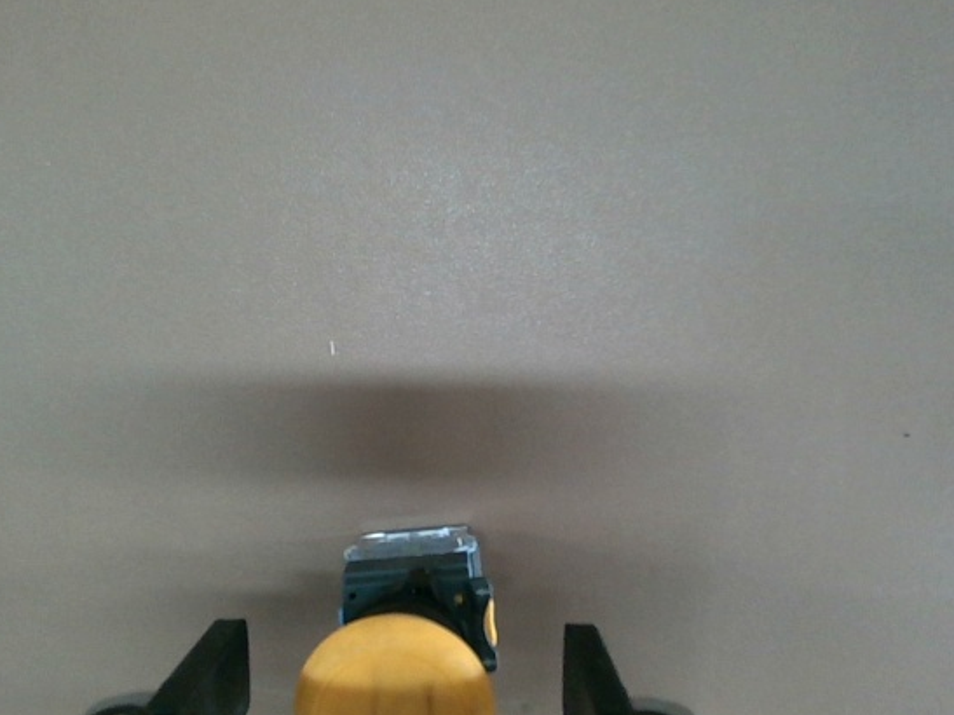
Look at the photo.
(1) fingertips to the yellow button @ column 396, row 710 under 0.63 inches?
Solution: nope
